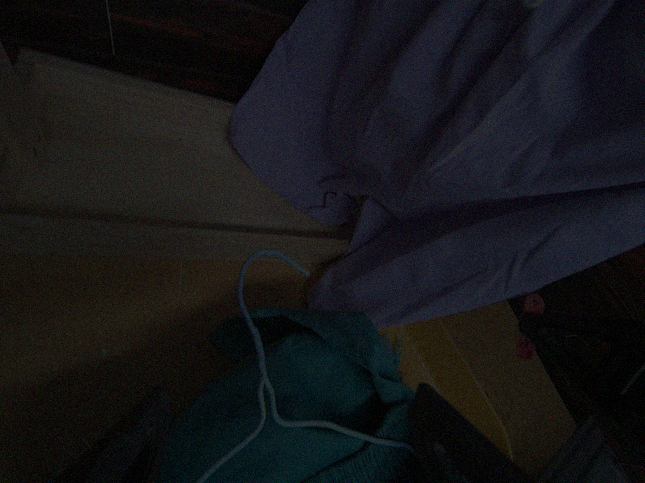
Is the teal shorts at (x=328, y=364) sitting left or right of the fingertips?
right
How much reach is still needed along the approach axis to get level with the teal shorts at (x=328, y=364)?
10.6 centimetres
